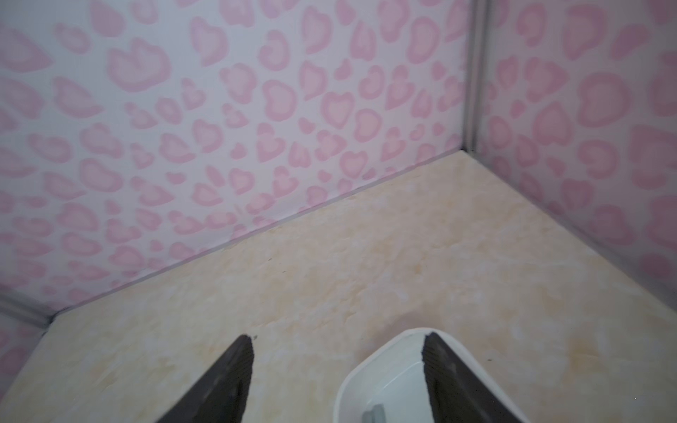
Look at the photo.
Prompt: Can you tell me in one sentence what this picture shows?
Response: Two dark gripper fingers reach over a pale tabletop towards a white tray with a small grey object in it, with heart-patterned panels behind.

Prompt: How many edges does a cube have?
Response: 12 edges

Prompt: how much left or right till im lined up with the white tray at 352,381
Tell me briefly.
Response: It comes to 2.0 centimetres right.

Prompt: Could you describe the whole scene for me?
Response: A light beige, wood-like surface is bordered by panels covered in pink hearts, which meet at a grey corner post. Two black gripper fingers come in from the bottom edge, and a white tray with rounded corners is partly in view there. A small grey object sits inside the tray, cut off by the edge of the photo.

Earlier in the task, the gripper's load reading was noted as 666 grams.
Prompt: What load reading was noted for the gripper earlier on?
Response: 666 grams

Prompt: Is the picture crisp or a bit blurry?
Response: A bit blurry

